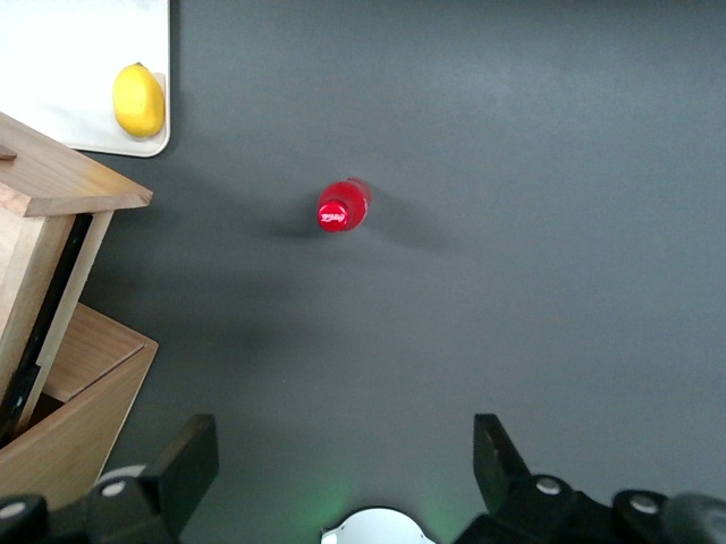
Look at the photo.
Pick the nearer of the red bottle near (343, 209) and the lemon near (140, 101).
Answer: The red bottle
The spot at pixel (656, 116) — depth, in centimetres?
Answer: 53.1 centimetres
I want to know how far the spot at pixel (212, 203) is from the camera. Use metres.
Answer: 0.579 metres
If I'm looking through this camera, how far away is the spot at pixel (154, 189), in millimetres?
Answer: 577 millimetres
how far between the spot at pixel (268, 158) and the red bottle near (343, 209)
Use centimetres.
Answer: 22.1 centimetres
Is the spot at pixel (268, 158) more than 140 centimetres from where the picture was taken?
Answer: Nope
